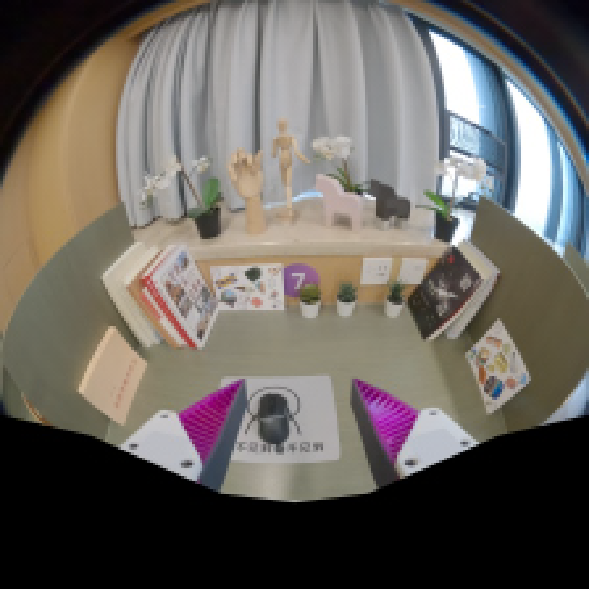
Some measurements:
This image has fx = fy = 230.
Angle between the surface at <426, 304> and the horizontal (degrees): 64
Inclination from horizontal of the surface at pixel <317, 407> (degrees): 0
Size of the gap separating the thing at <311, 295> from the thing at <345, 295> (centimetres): 5
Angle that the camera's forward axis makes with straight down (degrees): 51
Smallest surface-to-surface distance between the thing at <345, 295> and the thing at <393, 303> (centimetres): 9
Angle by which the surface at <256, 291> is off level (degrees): 79
